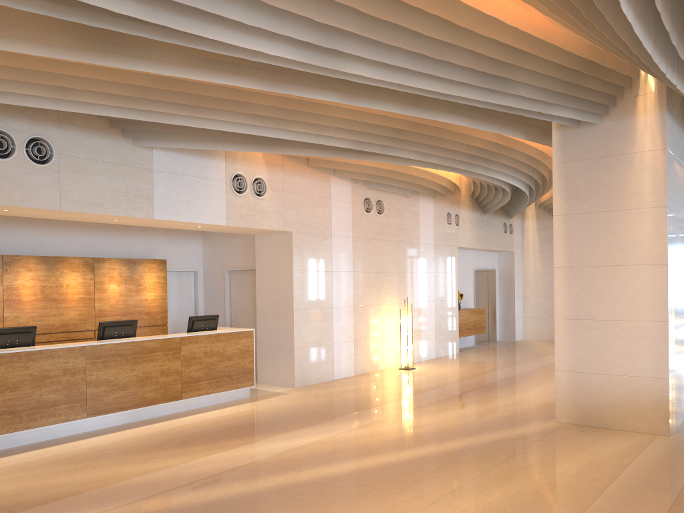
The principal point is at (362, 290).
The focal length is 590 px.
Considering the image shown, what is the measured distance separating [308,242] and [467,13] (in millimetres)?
5669

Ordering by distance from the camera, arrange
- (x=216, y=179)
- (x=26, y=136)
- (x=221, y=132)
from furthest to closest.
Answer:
1. (x=216, y=179)
2. (x=221, y=132)
3. (x=26, y=136)

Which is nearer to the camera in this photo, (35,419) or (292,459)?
(292,459)

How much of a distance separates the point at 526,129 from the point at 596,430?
3.71 meters

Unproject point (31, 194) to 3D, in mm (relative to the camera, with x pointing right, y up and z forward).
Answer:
(-3647, 1056, 6518)

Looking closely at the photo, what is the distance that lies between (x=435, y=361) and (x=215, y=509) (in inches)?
352

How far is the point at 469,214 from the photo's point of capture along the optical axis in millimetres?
14928

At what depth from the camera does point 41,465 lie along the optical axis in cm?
571

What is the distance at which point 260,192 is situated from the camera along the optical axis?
9427 millimetres

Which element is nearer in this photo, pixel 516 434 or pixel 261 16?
pixel 261 16

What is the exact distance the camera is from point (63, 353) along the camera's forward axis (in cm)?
679

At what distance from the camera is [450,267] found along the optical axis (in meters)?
14.1

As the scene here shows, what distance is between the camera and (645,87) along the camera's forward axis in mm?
6527

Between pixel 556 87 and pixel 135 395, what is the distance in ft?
20.1

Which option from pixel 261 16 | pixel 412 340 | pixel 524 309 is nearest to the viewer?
pixel 261 16

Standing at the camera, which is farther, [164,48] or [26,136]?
[26,136]

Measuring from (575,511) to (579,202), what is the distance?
386cm

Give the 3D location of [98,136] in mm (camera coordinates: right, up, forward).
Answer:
(-3184, 1858, 7144)

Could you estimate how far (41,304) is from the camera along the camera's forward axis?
8.75 meters

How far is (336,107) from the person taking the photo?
23.6ft

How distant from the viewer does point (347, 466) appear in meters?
5.54

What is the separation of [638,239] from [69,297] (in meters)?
7.99

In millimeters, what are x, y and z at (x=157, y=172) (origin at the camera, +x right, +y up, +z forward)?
(-2691, 1562, 7793)
